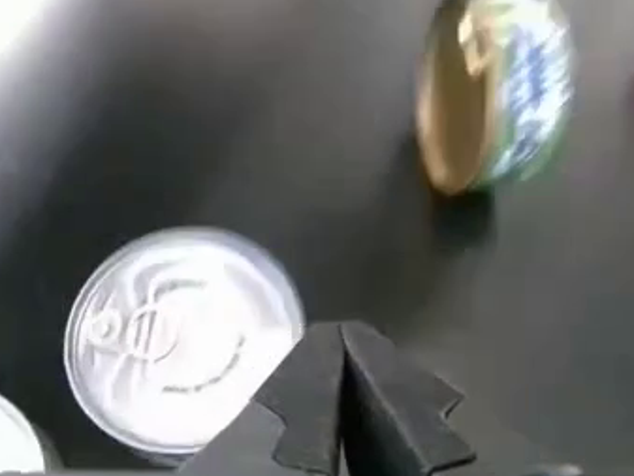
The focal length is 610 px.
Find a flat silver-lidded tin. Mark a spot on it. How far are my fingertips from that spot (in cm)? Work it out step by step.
Where the fingertips would meet: pixel (344, 352), depth ≈ 11.0 cm
Flat silver-lidded tin: pixel (183, 335), depth ≈ 21.9 cm
Ahead = object depth - fingertip depth = 21.9 - 11.0 = 10.9 cm
Right of the fingertips ≈ -4.8 cm
Down from the fingertips ≈ 1.3 cm
Distance = √(ahead² + right² + down²) = √(10.9² + (-4.8)² + 1.3²) = 12.0 cm
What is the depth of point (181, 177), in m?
0.292
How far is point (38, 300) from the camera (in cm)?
25.9
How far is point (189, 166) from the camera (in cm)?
29.5
